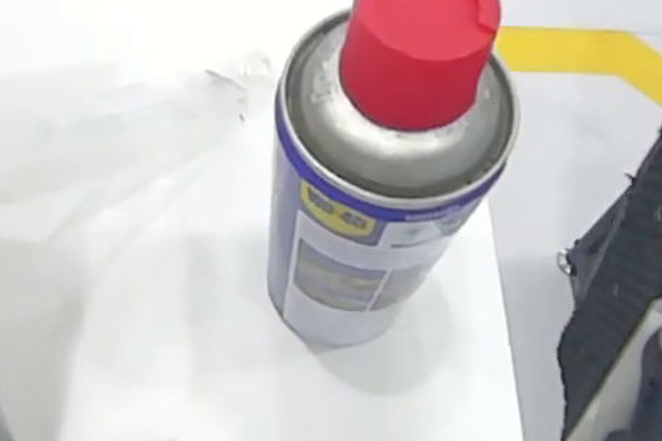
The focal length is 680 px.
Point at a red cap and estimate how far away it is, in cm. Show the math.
Position in the image: (428, 13)
Edges: (350, 21), (487, 62)
Apparent span = √((487 − 350)² + (62 − 21)²) = 143 px
True span ≈ 3.1 cm
Depth = focal length × true span / apparent span = 680 × 3.1 / 143 = 14.7 cm
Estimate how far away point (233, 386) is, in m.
0.288
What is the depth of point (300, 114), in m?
0.169
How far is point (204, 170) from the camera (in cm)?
33.4
